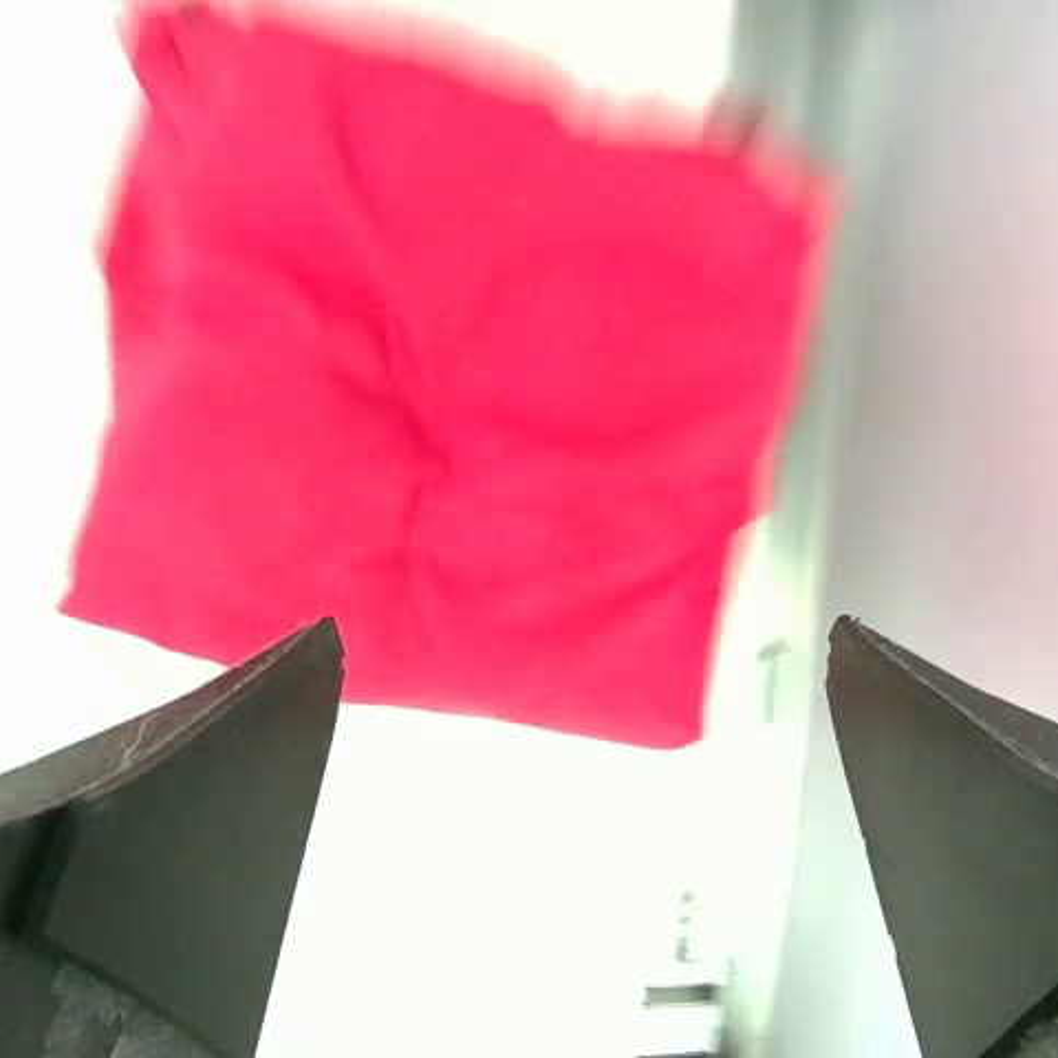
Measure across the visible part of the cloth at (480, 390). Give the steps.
Real size ≈ 20.6 cm
Opposite edges: (111, 321), (769, 445)
Size in pixels = √((769 - 111)² + (445 - 321)²) = 670 px
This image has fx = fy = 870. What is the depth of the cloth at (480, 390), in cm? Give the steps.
Distance = focal length × real size / size in pixels = 870 × 20.6 / 670 = 26.7 cm
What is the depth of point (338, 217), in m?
0.23
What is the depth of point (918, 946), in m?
0.11
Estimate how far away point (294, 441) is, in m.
0.25
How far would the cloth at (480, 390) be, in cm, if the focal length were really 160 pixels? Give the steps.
Distance = focal length × real size / size in pixels = 160 × 20.6 / 670 = 4.9 cm
